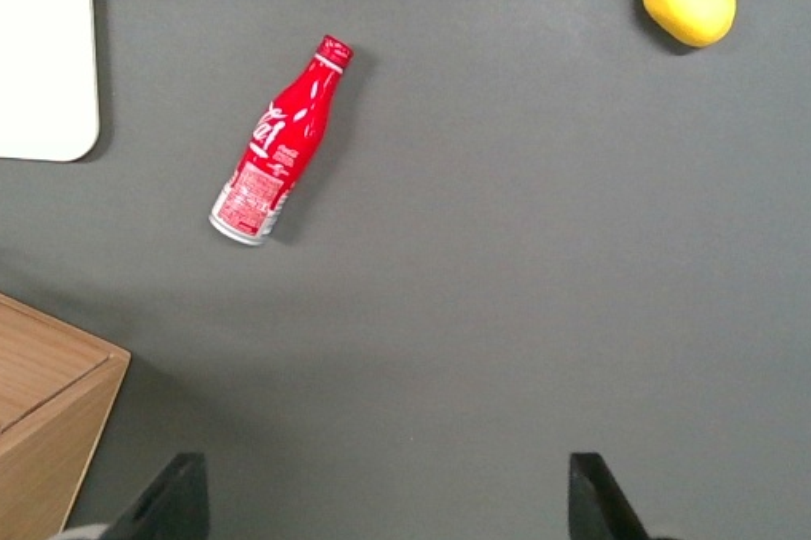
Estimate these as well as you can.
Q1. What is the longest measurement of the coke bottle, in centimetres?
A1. 18.7

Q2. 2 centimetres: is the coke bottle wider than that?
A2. yep

